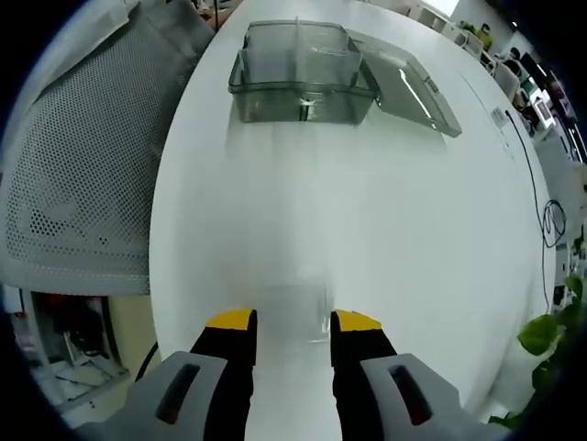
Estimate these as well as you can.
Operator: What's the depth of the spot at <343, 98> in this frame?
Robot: About 0.122 metres
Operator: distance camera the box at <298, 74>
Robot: About 0.171 metres
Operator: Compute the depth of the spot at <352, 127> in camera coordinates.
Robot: About 0.161 metres
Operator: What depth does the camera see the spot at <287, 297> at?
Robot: About 0.130 metres
